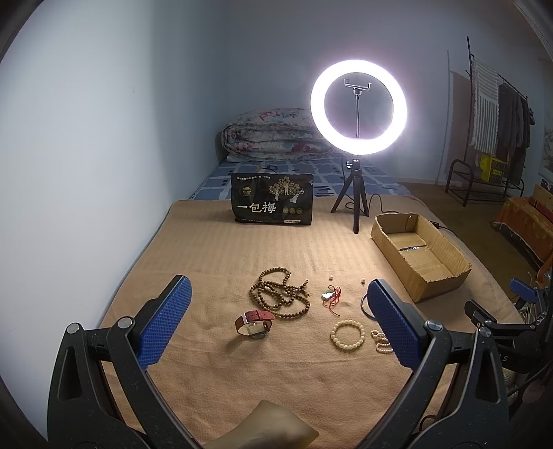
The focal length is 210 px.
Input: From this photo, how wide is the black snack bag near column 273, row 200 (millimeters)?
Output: 142 mm
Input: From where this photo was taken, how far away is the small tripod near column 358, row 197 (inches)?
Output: 22.6 in
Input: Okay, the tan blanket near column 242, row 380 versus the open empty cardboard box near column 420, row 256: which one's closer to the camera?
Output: The tan blanket
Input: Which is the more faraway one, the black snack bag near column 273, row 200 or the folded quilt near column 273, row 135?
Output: The folded quilt
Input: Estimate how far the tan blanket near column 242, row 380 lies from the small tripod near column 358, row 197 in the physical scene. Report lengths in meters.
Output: 0.528 m
